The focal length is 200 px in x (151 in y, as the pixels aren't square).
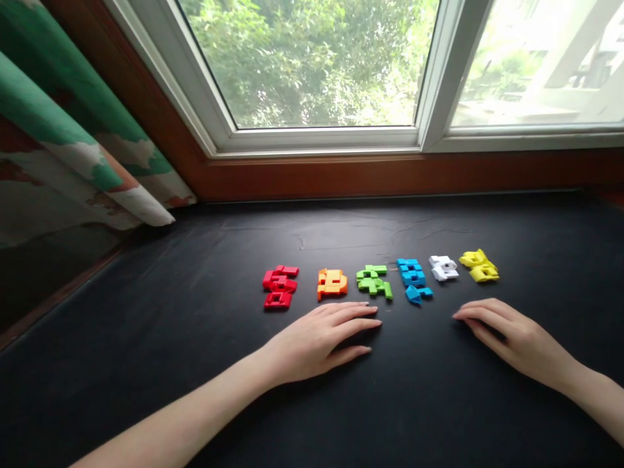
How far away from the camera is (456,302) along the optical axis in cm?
27.8

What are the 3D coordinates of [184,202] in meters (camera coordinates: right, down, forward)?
(-0.321, -0.109, 0.611)

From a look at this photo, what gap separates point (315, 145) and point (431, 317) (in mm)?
569

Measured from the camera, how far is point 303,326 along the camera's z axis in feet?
0.866

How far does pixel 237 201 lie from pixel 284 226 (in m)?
0.234

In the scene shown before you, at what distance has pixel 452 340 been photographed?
238 mm

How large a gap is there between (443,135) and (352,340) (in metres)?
0.571

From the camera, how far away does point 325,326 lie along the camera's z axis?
0.819 feet

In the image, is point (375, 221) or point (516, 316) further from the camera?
point (375, 221)

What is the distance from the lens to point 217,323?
32.8cm

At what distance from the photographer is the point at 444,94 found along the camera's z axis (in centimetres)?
35.7

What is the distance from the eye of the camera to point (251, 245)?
18.25 inches

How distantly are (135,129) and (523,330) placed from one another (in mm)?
735

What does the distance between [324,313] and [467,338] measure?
0.198m

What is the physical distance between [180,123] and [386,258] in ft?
1.832

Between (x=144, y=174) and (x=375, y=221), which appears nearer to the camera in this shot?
(x=375, y=221)

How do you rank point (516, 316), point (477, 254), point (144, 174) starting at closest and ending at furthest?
point (516, 316), point (477, 254), point (144, 174)

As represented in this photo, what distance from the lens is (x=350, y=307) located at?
27.7cm

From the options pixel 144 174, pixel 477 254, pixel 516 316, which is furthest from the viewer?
pixel 144 174

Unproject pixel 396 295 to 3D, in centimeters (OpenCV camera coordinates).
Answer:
(13.7, 13.2, 30.9)

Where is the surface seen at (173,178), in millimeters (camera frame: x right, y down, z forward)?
(-314, -173, 557)

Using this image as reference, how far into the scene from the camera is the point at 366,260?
14.80 inches

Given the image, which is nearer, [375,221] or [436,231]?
[436,231]
